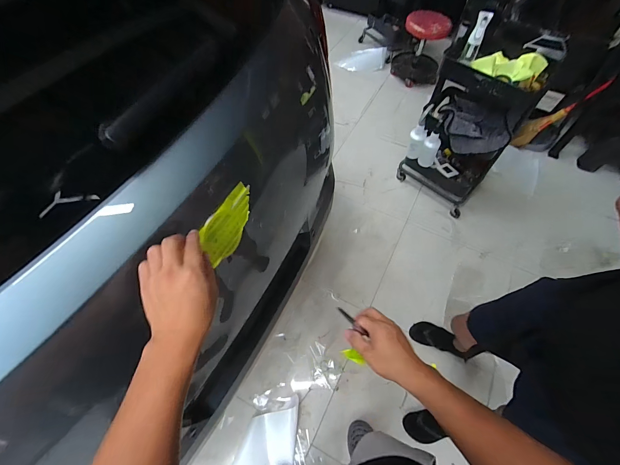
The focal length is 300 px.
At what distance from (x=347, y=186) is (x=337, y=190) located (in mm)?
64

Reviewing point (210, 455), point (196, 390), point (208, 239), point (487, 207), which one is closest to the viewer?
point (208, 239)

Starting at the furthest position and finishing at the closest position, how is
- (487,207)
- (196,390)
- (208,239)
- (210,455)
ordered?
1. (487,207)
2. (210,455)
3. (196,390)
4. (208,239)

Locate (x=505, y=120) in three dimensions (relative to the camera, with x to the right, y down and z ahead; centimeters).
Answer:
(82.5, -47.3, 125.6)

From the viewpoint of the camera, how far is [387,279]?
1513mm

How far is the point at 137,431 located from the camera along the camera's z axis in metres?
0.285

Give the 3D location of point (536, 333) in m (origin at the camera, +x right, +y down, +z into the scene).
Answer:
(0.435, 0.195, 0.571)

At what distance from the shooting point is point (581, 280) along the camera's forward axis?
0.487 meters

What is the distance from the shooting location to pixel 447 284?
4.774ft

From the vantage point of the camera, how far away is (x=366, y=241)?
1.605 meters

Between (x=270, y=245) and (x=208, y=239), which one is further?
(x=270, y=245)

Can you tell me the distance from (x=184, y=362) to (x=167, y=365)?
16 millimetres

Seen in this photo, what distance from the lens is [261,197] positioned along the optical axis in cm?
87.1

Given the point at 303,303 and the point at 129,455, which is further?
the point at 303,303

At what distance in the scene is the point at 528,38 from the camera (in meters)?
1.763

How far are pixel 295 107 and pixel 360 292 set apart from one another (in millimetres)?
959

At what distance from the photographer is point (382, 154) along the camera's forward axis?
1857 millimetres

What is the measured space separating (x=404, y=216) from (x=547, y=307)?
4.124ft

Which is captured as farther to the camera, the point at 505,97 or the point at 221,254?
the point at 505,97

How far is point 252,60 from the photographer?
77.4 cm

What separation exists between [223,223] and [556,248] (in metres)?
1.698

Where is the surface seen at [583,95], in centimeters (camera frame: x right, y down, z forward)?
(160.7, -80.4, 174.6)

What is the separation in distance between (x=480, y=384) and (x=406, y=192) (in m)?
1.042
